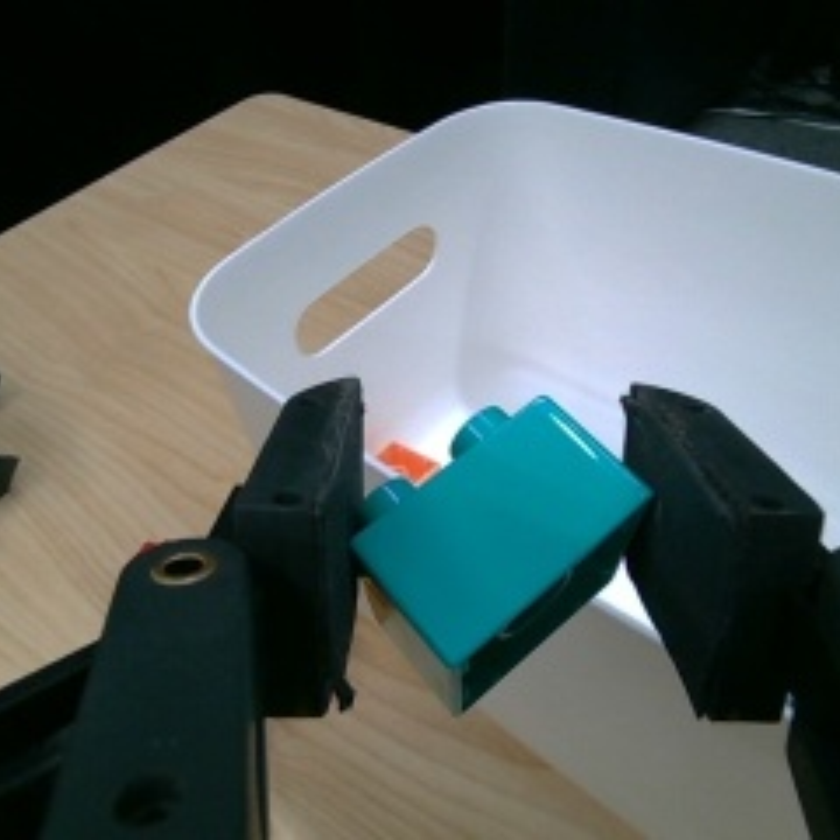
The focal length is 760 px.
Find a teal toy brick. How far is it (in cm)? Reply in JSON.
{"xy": [488, 547], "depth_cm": 8.9}
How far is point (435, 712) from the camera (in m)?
0.293
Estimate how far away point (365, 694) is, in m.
0.302
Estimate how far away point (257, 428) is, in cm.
24.7
